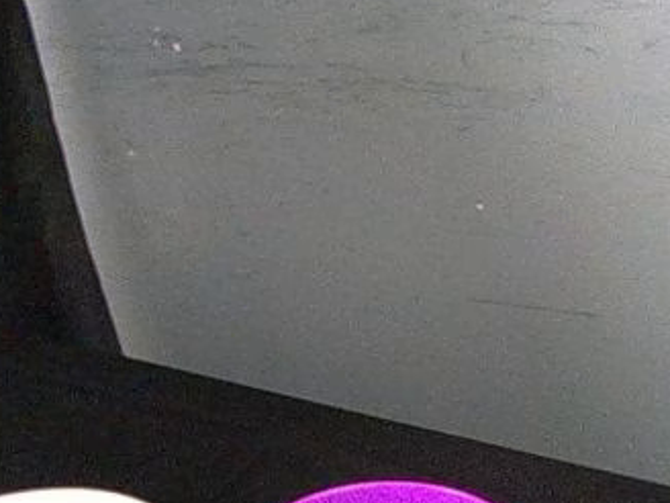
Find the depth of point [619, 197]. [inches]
26.1 in from the camera.
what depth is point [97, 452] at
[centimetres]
About 46.1 cm from the camera.
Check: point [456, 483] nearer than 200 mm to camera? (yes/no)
no
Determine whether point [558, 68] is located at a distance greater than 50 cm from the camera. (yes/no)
yes
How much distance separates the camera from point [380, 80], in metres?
Roughly 0.734 m.
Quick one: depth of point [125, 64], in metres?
Estimated at 0.871 m.
